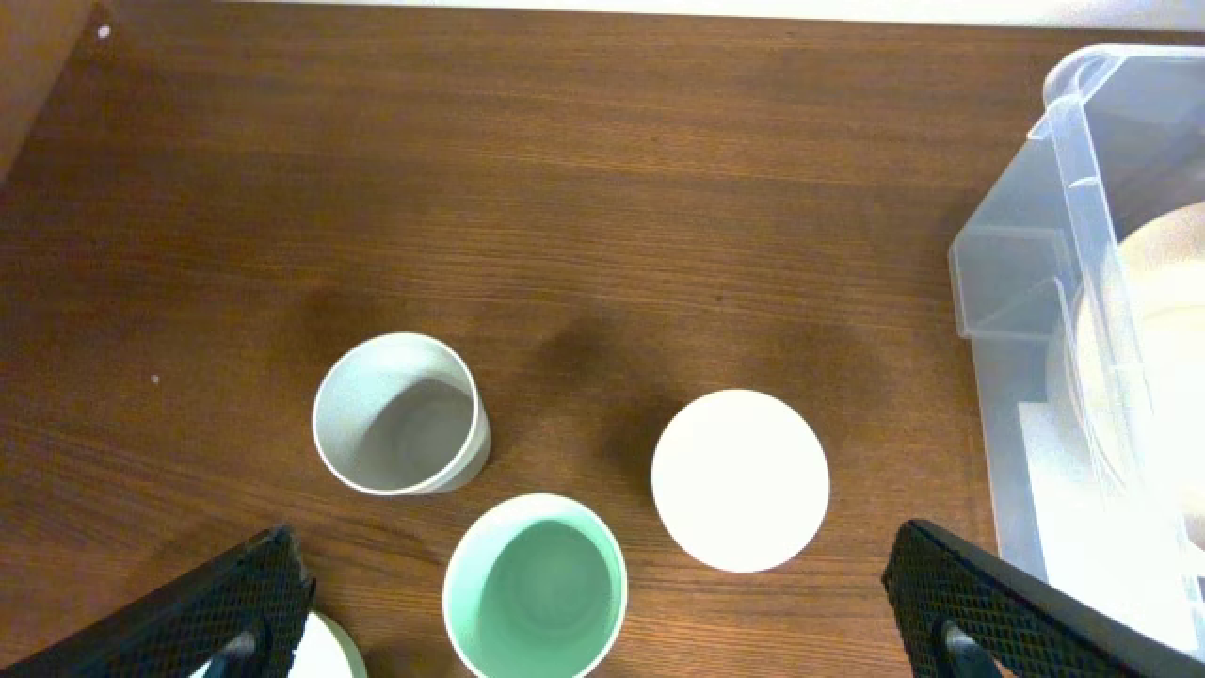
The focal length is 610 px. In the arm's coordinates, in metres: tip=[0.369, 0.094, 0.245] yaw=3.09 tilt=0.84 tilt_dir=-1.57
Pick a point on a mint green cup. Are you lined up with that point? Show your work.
Mint green cup: pixel (537, 573)
Spot straight below the gripper: (623, 574)
Gap right in the picture ≈ -0.048 m
Gap up in the picture ≈ 0.002 m
Picture right, in the arm's axes = (cos(yaw), sin(yaw)) = (cos(3.09), sin(3.09)) = (-0.999, 0.052)
Picture up, in the arm's axes = (-sin(yaw), cos(yaw)) = (-0.052, -0.999)
Move = gap right × picture right + gap up × picture up = -0.048 × (-0.999, 0.052) + 0.002 × (-0.052, -0.999) = (0.048, -0.004) m
Goal = tip + move = (0.369, 0.094) + (0.048, -0.004) = (0.417, 0.090) m
Distance to move = √(0.048² + (-0.004)²) = 0.048 m
Lined up (within 0.02 m)? 0.048 ≥ 0.02, so no
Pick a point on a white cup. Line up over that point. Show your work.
White cup: pixel (400, 411)
Spot straight below the gripper: (623, 574)
Gap right in the picture ≈ -0.132 m
Gap up in the picture ≈ 0.088 m
Picture right, in the arm's axes = (cos(yaw), sin(yaw)) = (cos(3.09), sin(3.09)) = (-0.999, 0.052)
Picture up, in the arm's axes = (-sin(yaw), cos(yaw)) = (-0.052, -0.999)
Move = gap right × picture right + gap up × picture up = -0.132 × (-0.999, 0.052) + 0.088 × (-0.052, -0.999) = (0.127, -0.095) m
Goal = tip + move = (0.369, 0.094) + (0.127, -0.095) = (0.496, -0.001) m
Distance to move = √(0.127² + (-0.095)²) = 0.159 m
Lined up before moving (within 0.02 m)? 0.159 ≥ 0.02, so no
